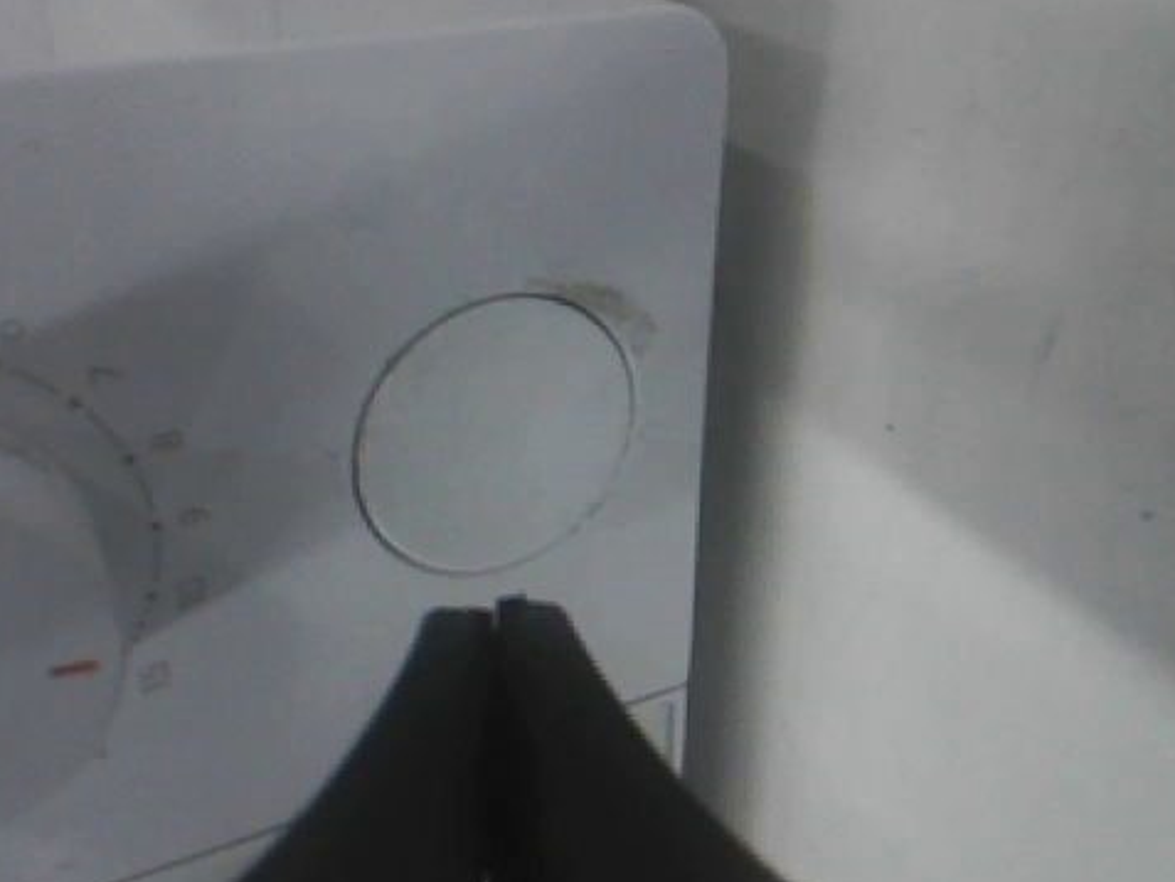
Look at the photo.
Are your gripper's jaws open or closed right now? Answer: Closed, or nearly so
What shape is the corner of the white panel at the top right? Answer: The corner is rounded.
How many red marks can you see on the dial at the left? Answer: One
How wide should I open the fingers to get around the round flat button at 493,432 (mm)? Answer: ~35 mm
